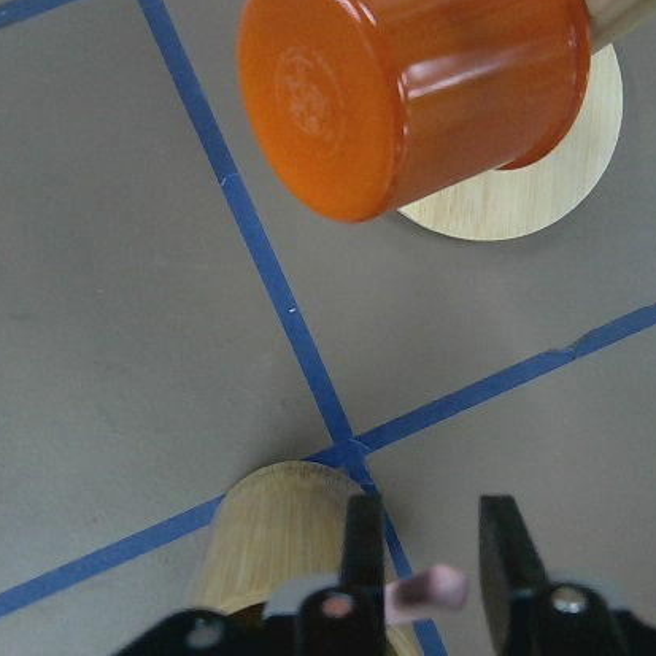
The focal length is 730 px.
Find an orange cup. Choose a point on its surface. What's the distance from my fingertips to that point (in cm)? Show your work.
Where the fingertips would meet: at (432, 546), depth ≈ 16.0 cm
Orange cup: at (413, 64), depth ≈ 16.8 cm
Forward = object depth - fingertip depth = 16.8 - 16.0 = 0.8 cm
Right of the fingertips ≈ -0.4 cm
Down from the fingertips ≈ -10.7 cm
Straight-line distance = √(forward² + right² + down²) = √(0.8² + (-0.4)² + (-10.7)²) = 10.7 cm
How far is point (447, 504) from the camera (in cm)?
34.7
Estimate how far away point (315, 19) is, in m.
0.17
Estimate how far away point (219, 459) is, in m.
0.34
